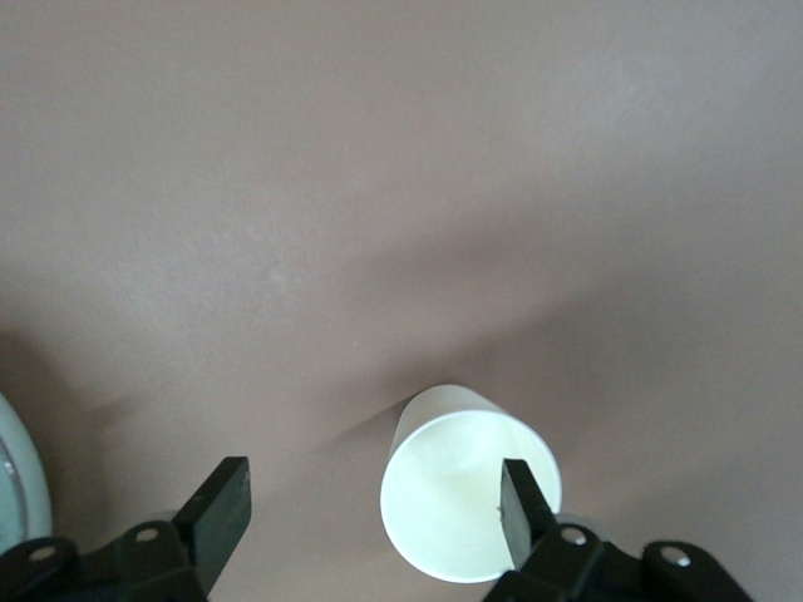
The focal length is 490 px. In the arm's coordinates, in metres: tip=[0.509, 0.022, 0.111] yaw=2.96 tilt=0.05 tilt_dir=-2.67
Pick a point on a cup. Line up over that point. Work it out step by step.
Cup: pixel (449, 546)
Where the gripper would land: (380, 401)
Offset right in the image ≈ 0.032 m
Offset up in the image ≈ -0.050 m
Image right, in the arm's axes = (cos(yaw), sin(yaw)) = (cos(2.96), sin(2.96)) = (-0.984, 0.181)
Image up, in the arm's axes = (-sin(yaw), cos(yaw)) = (-0.181, -0.984)
Move = offset right × image right + offset up × image up = 0.032 × (-0.984, 0.181) + (-0.050) × (-0.181, -0.984) = (-0.022, 0.055) m
Goal = tip + move = (0.509, 0.022) + (-0.022, 0.055) = (0.487, 0.077) m
Length of the move = √((-0.022)² + 0.055²) = 0.059 m
Lined up to begin with (within 0.02 m)? 0.059 ≥ 0.02, so no
